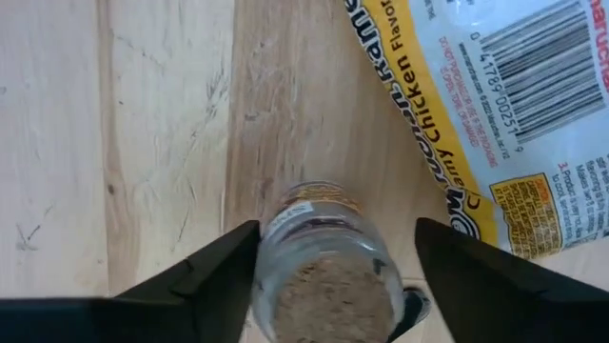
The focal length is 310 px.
Q: the camera and the small upright spice jar at column 324, row 267 less than 11 centimetres apart? Return JSON.
A: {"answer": true}
Q: The spot at pixel column 475, row 275 nearer to the lens than the spot at pixel column 462, row 196? Return JSON.
A: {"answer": true}
Q: The spot at pixel column 494, row 27 and the spot at pixel column 164, row 49: distance? In centimeters, please. Return JSON.
A: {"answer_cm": 10.3}
Q: Need the closer of the spot at pixel column 164, row 49 and the spot at pixel column 211, row 321 to the camera. Return JSON.
A: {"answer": "spot at pixel column 211, row 321"}
